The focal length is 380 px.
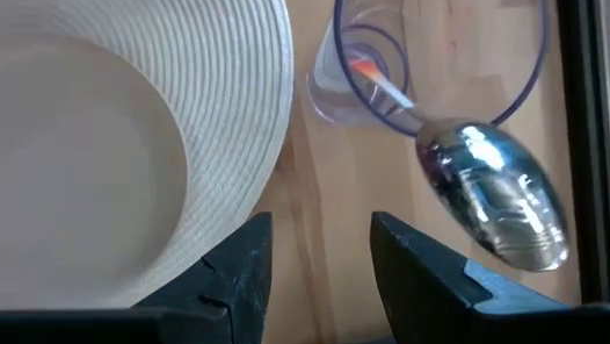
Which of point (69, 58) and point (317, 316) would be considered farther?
point (317, 316)

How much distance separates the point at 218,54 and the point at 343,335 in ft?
0.76

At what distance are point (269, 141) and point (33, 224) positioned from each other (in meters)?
0.17

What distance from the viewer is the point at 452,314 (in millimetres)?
66

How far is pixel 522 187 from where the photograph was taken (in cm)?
12.0

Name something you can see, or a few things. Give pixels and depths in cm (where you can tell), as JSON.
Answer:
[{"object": "metal spoon", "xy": [493, 198], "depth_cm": 11.9}, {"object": "clear cup", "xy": [436, 47]}]

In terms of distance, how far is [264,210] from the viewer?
0.922ft

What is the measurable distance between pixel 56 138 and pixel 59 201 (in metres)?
0.04

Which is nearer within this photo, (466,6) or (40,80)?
(40,80)

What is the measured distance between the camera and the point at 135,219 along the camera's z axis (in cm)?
26.7

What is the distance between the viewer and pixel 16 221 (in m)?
0.26

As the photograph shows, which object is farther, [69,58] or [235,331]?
[69,58]

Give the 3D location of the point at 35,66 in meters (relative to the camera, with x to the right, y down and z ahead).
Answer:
(-0.184, -0.072, 0.251)

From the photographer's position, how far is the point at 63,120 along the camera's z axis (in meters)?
0.26

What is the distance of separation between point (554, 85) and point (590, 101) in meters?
0.03

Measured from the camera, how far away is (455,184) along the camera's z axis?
12.5 cm

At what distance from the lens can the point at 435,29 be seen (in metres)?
0.29

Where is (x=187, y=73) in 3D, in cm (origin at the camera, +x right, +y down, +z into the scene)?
(-8.4, -7.0, 26.6)
